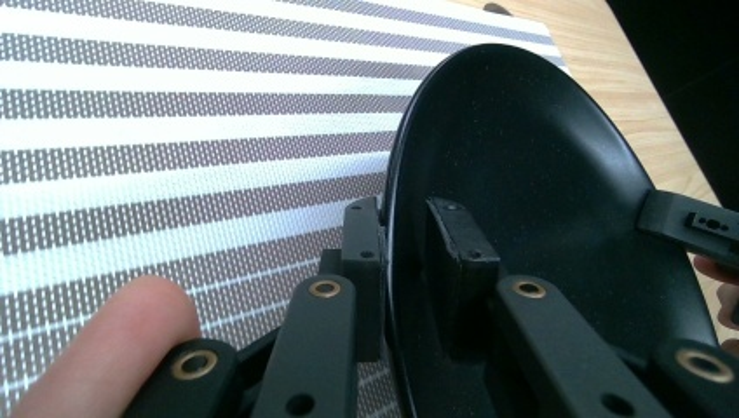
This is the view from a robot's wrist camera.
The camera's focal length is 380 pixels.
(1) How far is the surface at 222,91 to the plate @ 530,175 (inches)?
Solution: 6.1 in
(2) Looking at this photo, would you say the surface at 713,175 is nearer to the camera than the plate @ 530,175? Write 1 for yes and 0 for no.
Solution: 0
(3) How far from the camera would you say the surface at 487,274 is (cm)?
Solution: 7.5 cm
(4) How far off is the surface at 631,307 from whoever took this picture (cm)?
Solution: 19.3 cm
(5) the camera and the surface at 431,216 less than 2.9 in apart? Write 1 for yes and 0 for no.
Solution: 0
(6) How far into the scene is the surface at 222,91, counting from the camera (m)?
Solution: 0.163 m
